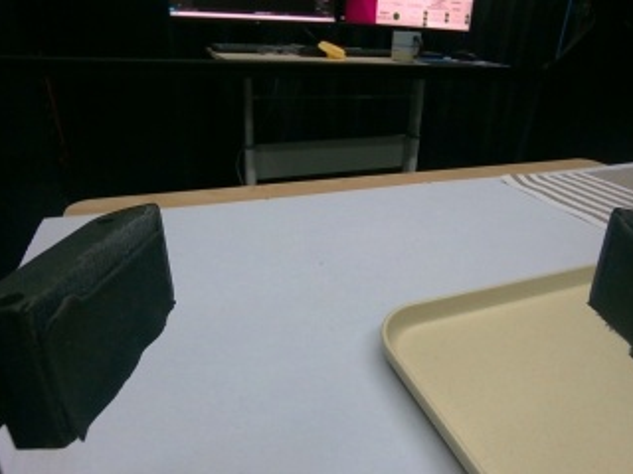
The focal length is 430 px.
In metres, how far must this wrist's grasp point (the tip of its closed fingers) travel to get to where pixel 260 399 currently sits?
0.136

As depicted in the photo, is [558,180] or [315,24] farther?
[315,24]

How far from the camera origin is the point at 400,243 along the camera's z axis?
37.3cm

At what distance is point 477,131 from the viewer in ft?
6.422

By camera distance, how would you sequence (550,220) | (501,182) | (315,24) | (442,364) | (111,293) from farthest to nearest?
(315,24)
(501,182)
(550,220)
(442,364)
(111,293)

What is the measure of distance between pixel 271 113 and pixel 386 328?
1703 mm

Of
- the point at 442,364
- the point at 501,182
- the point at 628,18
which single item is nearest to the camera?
the point at 442,364

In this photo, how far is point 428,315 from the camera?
0.871 feet

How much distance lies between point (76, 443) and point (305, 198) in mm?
323

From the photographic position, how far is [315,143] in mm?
1794

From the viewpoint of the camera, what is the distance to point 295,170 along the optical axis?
1.811 m

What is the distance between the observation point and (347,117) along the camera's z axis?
1.899 metres

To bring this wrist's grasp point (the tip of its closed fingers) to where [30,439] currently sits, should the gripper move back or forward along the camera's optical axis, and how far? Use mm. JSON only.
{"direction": "back", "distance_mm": 46}

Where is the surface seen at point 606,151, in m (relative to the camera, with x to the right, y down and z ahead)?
(0.772, -0.230, 1.080)

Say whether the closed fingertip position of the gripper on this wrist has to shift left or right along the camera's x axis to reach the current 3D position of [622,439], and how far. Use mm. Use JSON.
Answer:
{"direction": "right", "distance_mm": 122}

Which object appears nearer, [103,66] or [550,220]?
[550,220]

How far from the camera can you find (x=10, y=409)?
0.063m

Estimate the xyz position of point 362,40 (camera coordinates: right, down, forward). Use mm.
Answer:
(173, -724, 1565)

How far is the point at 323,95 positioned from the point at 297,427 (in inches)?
70.32

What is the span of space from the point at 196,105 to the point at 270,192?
4.287 ft

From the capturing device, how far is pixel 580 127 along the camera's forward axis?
1.187 meters

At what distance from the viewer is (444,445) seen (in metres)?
0.188

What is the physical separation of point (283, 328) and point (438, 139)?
6.073 ft

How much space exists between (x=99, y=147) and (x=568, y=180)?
1618mm

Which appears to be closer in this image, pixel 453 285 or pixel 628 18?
pixel 453 285

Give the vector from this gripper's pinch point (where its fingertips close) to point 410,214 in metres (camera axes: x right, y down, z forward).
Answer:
(0.078, -0.025, 0.326)

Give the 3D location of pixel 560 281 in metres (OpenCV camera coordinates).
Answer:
(0.179, 0.033, 0.301)
